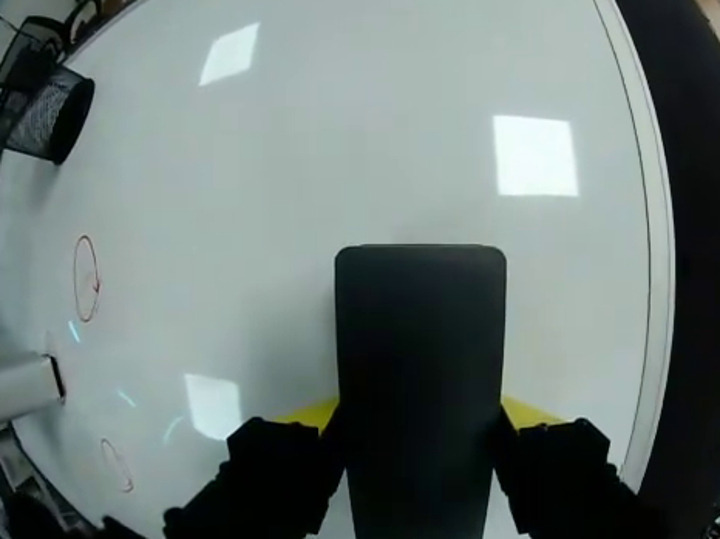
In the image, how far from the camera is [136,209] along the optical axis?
159 millimetres

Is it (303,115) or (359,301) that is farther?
(303,115)

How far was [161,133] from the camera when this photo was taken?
0.16 m

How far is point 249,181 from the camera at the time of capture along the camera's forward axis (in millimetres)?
141

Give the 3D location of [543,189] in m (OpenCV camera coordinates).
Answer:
(0.073, -0.033, 0.114)

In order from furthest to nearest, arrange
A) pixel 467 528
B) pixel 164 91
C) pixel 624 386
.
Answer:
pixel 164 91 → pixel 624 386 → pixel 467 528

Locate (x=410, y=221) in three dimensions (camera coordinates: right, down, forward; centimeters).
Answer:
(1.9, -1.9, 12.5)

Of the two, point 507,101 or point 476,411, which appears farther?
point 507,101

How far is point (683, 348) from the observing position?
96 mm

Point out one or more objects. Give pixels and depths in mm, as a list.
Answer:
- eraser (421, 388): 81 mm

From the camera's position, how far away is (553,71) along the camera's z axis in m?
0.11

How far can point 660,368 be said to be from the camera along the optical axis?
0.10 metres

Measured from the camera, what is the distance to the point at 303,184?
13.5 cm

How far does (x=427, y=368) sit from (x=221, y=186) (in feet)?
0.41

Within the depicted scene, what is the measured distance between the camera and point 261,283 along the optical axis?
13.8cm

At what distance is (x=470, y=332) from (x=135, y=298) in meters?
0.18

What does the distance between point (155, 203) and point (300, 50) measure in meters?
0.11

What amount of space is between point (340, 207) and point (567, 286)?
98 millimetres
